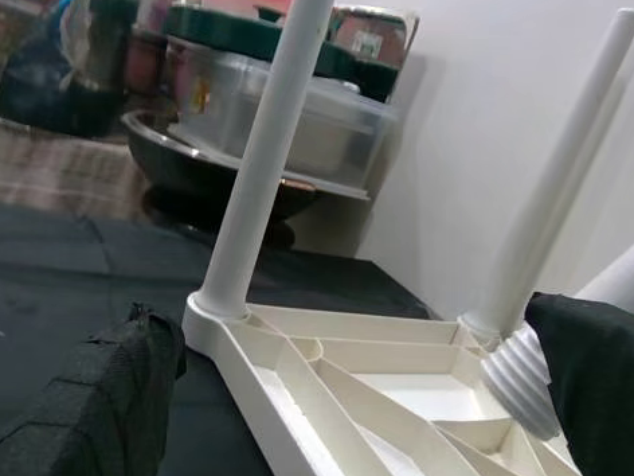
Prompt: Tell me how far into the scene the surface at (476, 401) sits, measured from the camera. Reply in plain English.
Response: I'd estimate 0.515 m.

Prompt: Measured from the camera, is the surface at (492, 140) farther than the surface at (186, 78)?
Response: no

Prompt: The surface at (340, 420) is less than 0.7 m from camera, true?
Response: yes

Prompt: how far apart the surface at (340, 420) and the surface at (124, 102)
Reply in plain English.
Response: 0.930 m

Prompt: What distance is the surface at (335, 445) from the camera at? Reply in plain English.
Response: I'd estimate 0.357 m.

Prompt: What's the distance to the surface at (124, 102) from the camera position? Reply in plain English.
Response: It's 1.111 m away.

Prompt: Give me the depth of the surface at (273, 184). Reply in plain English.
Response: That's 0.442 m.

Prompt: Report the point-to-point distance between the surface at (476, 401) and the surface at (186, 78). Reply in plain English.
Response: 0.753 m

